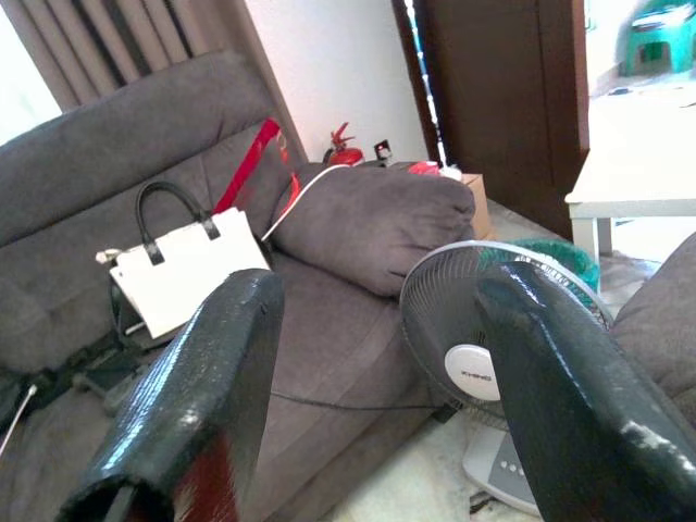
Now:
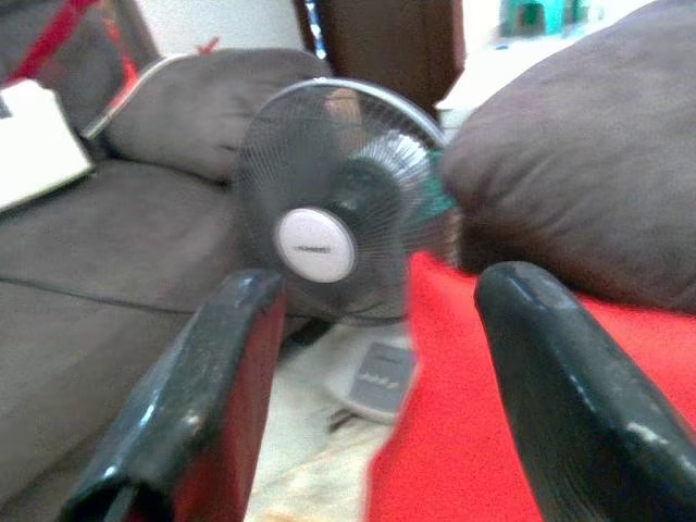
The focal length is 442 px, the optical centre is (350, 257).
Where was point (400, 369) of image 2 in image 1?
hidden
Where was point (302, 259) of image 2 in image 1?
[466, 381]
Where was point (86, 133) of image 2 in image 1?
[262, 237]
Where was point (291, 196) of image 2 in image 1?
[457, 334]
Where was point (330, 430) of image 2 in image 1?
[470, 510]
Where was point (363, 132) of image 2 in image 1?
hidden
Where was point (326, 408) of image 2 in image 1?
[466, 488]
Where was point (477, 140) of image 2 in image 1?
[639, 344]
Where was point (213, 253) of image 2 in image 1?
[380, 360]
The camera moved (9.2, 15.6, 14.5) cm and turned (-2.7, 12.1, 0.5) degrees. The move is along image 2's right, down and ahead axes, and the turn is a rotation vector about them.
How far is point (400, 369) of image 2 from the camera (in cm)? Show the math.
Match in image 1: hidden, so can't triangulate
Depth by eye ≈ 80.8 cm
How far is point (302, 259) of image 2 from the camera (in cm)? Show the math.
Match in image 1: (466, 381)
Lens distortion: small
With the camera's turn undone = (466, 381) rotated by (2.7, -12.1, -0.5) degrees = (370, 355)
Shift in y = 355 - 259 = 96 px
Pixels from centre = 355 - 257 = 98 px
Depth = (focal length · move down - pixels from centre · move ahead) / shift = (442 · 15.6 - 98 · 14.5) / 96 = (6895.2 - 1421) / 96 = 5474.2 / 96 = 57.0 cm
